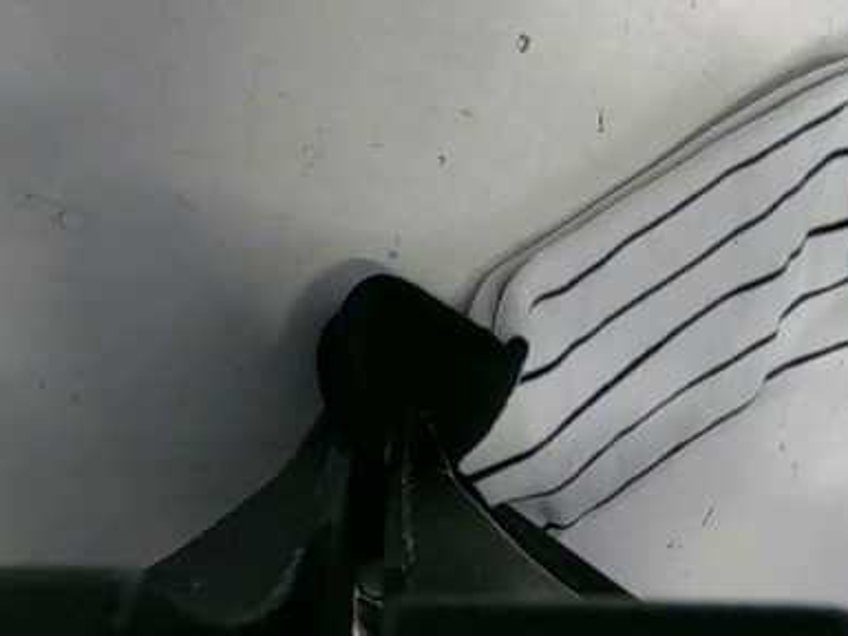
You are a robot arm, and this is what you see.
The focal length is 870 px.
whats the distance to the sock at (765, 250) from the gripper fingers
In metres, please. Just the number.
0.102
